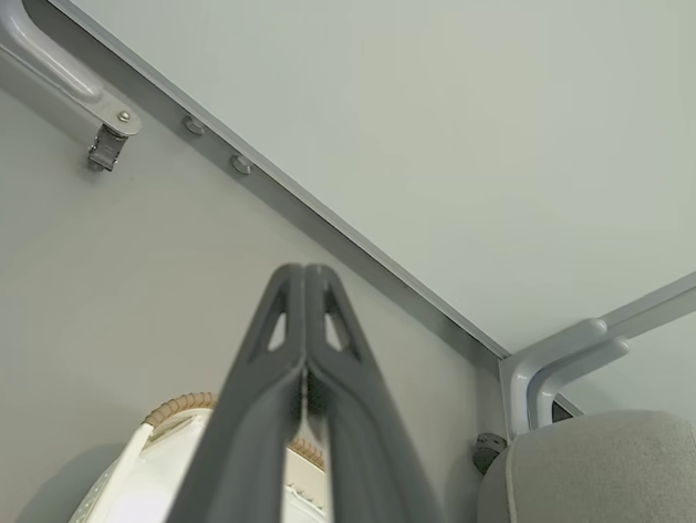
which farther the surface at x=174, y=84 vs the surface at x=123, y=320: surface at x=174, y=84
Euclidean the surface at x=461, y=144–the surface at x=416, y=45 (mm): 142
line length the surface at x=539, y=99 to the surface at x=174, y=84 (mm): 456
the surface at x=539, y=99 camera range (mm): 656
